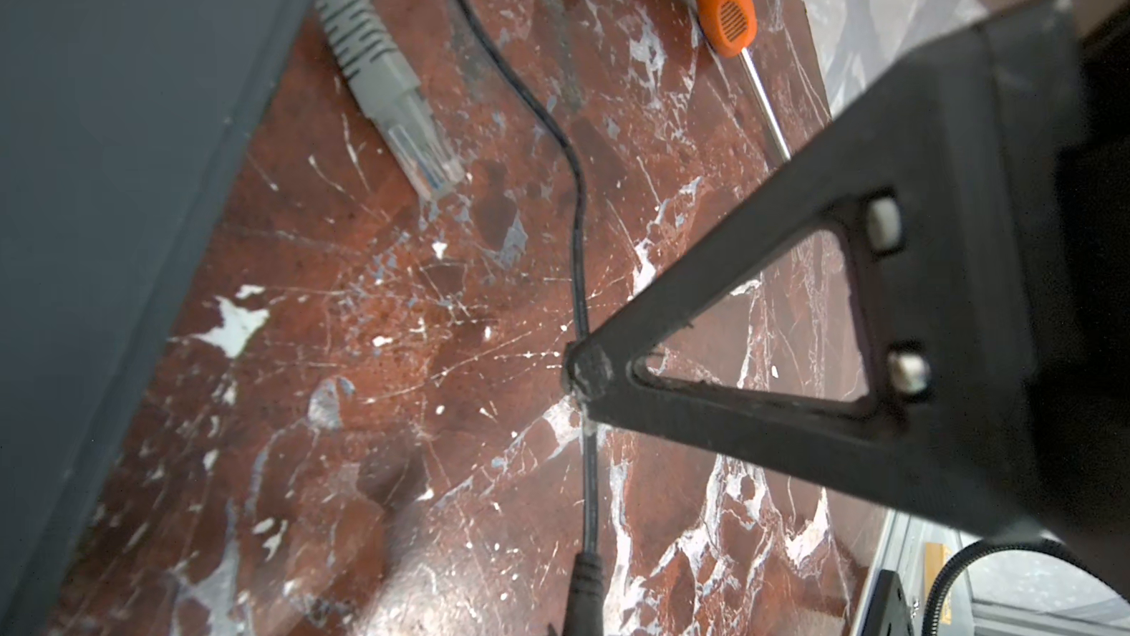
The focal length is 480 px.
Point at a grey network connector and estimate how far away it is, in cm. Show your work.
Location: (385, 86)
Endpoints: (355, 97), (409, 65)
Size in pixels = √((409 - 355)² + (97 - 65)²) = 63 px
Real size ≈ 1.5 cm
Depth = focal length · real size / size in pixels = 480 · 1.5 / 63 = 11.4 cm
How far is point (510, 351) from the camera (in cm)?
14.6
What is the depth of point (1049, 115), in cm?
6.0
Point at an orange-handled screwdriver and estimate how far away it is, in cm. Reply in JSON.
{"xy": [729, 36], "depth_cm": 23.0}
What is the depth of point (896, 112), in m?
0.066
